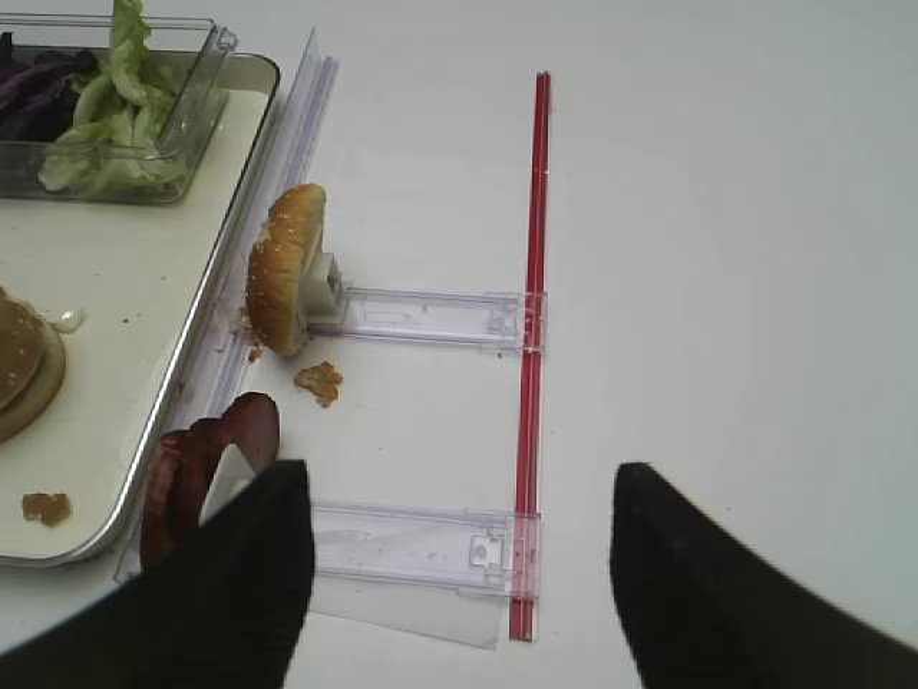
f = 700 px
Determine the axial distance between the fingertips and the bottom bun at 30,402. Give it in inches.
Roughly 8.7 inches.

How far do I need to slide sideways to line up with the bottom bun at 30,402, in inches?
About 8.6 inches to the left.

